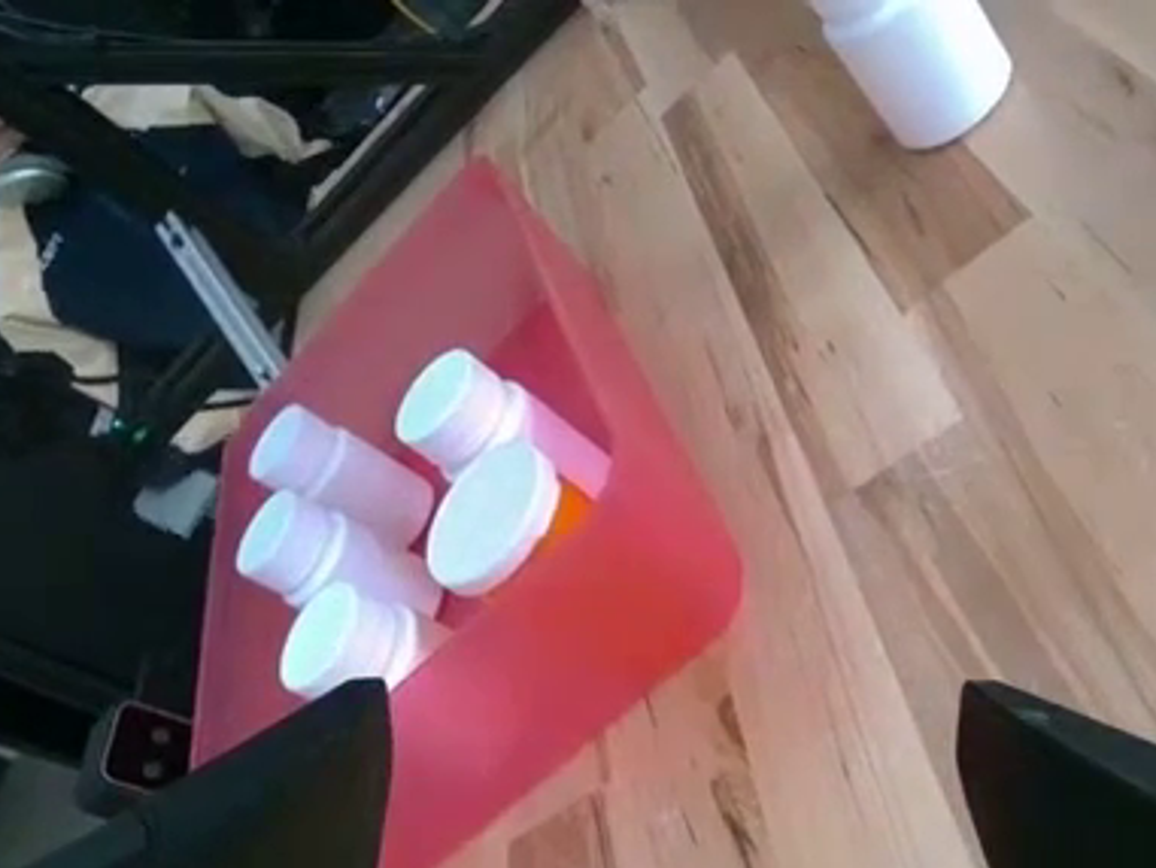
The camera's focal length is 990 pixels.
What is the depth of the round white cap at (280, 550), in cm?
35.8
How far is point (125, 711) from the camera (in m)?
0.440
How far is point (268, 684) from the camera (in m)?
0.363
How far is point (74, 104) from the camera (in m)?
0.663
